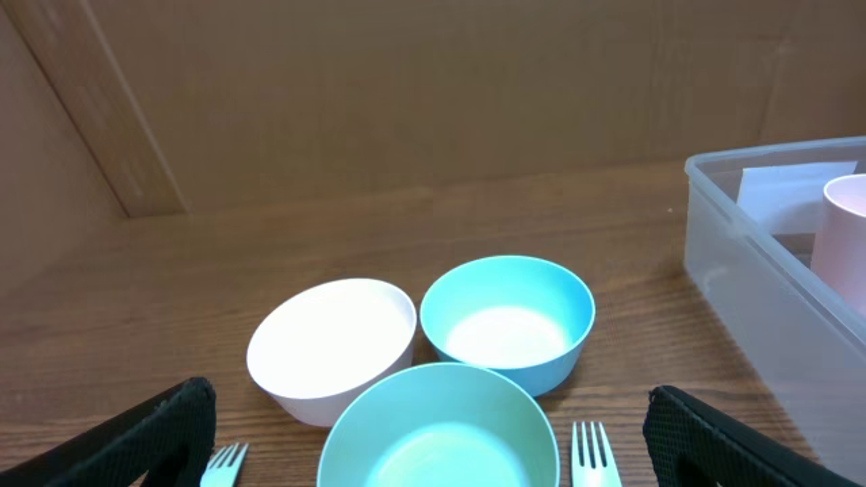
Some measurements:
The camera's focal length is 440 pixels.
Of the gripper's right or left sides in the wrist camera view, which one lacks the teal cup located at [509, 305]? left
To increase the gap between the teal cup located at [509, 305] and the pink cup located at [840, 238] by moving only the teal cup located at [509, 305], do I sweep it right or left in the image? left
